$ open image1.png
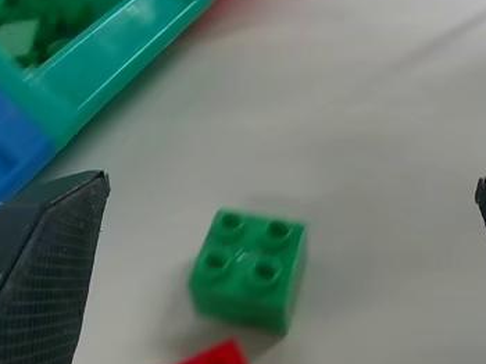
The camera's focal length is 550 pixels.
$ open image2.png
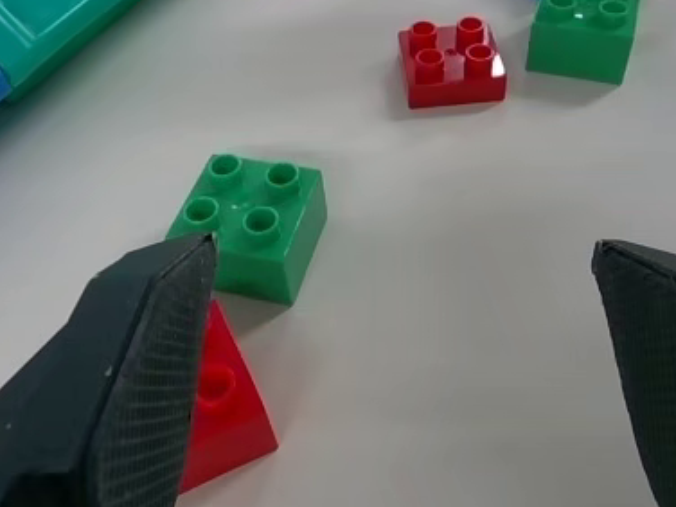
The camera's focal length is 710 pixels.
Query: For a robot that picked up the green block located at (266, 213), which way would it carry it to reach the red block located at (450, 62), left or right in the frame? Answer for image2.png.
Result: right
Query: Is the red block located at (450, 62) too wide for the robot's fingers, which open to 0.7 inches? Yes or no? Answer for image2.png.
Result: yes
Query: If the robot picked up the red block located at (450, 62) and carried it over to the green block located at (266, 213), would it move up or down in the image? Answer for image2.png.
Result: down
